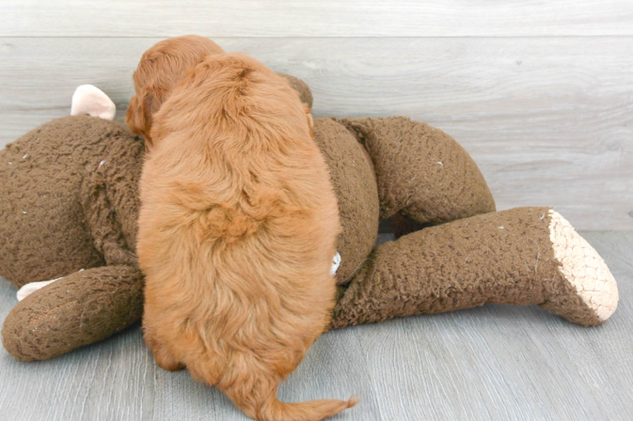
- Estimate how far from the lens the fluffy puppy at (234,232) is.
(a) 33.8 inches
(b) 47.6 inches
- (a) 33.8 inches
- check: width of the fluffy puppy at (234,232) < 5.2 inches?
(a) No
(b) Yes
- (a) No
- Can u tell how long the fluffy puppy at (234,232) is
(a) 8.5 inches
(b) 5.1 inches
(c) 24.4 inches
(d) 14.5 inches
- (d) 14.5 inches
